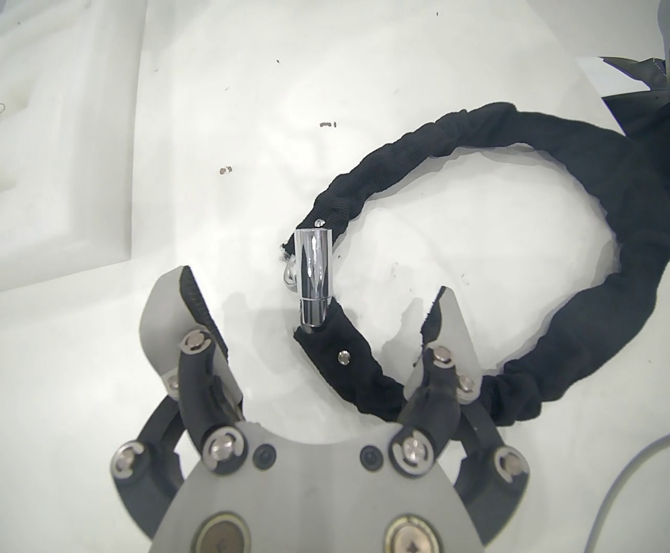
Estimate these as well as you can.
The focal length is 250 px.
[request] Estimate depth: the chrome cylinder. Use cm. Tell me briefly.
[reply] 12 cm, roughly.
